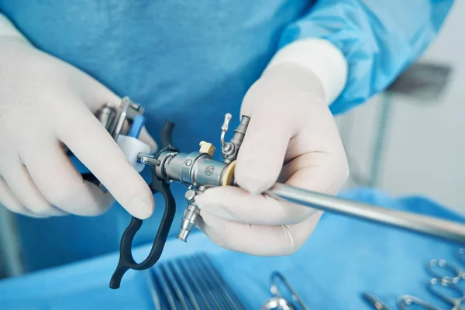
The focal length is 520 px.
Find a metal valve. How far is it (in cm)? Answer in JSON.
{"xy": [189, 214], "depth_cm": 31.1}
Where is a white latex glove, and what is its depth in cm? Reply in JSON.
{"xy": [273, 158], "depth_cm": 31.1}
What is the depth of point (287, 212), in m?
0.30
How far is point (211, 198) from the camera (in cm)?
29.4
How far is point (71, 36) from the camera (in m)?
0.38
